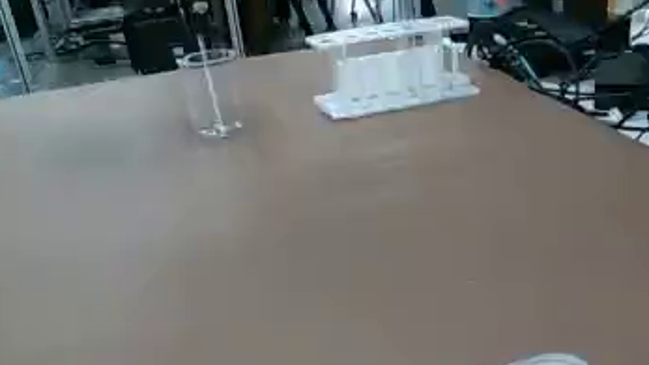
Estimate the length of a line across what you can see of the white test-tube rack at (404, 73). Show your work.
True size: about 11.6 cm
Edges: (385, 25), (399, 110)
Size in the image = sqrt((399 - 385)^2 + (110 - 25)^2) = 86 px
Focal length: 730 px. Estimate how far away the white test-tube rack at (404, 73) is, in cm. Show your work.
Depth = focal length * true size / size in the image = 730 * 11.6 / 86 = 98.5 cm
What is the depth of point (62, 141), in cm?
99.2
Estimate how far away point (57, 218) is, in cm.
74.9
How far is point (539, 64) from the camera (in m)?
1.09
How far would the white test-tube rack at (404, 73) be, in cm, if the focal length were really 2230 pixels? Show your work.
Depth = focal length * true size / size in the image = 2230 * 11.6 / 86 = 300.8 cm
